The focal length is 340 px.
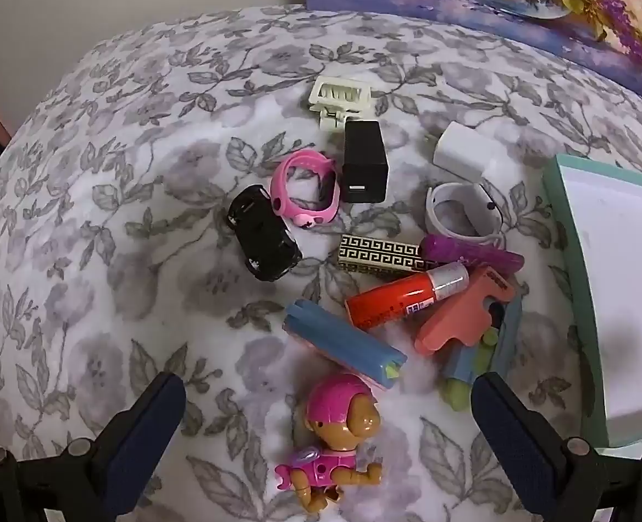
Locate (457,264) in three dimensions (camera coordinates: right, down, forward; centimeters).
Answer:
(8.1, 0.1, 18.9)

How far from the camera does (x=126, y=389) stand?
0.197m

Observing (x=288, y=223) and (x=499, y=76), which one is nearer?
(x=288, y=223)

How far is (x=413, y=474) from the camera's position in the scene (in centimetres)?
16.2

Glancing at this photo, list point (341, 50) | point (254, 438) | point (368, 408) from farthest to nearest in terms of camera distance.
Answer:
point (341, 50), point (254, 438), point (368, 408)

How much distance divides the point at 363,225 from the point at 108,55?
596 mm

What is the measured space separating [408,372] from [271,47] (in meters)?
0.401

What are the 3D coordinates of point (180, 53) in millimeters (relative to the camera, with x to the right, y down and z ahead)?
(-203, -303, 391)

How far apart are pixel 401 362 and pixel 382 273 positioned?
6.5 cm

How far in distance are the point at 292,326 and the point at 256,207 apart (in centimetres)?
9.0

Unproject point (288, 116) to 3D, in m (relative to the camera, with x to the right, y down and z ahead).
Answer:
(-0.030, -0.135, 0.296)

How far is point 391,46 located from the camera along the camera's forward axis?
0.345 meters

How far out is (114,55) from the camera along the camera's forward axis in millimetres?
442

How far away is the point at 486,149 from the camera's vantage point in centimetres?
23.1

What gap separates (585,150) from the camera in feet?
0.847

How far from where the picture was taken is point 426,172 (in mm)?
254

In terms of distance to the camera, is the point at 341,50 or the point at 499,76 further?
the point at 341,50

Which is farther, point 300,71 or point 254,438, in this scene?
point 300,71

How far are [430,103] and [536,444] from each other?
0.306 metres

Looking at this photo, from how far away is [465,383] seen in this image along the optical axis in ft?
0.565

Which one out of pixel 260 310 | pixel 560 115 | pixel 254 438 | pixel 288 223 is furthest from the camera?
pixel 560 115

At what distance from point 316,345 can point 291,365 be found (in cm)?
3.8

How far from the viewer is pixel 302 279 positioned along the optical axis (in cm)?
22.3
